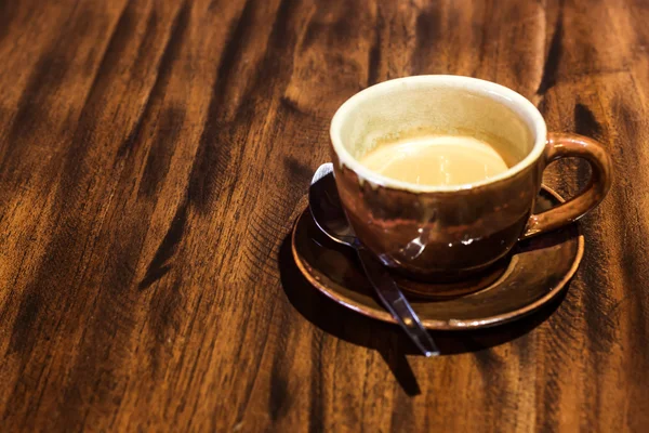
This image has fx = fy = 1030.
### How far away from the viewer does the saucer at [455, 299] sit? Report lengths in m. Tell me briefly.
0.453m or so.

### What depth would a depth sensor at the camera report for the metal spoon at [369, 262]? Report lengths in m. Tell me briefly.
Estimated at 0.475m.

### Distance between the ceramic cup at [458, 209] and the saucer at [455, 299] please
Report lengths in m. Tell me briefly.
About 0.048m, straight-line.

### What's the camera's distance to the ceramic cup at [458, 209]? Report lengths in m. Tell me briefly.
0.426m from the camera.

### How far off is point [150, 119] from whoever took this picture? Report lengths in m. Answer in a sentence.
The depth is 0.615m.

